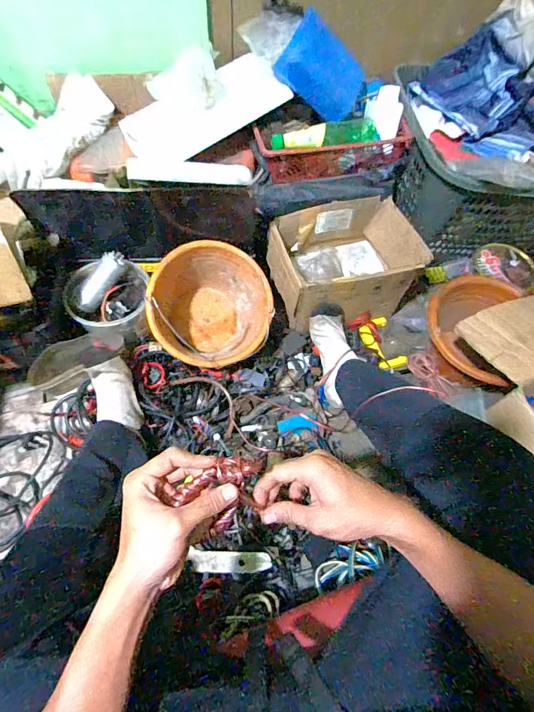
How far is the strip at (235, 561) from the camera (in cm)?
64.3
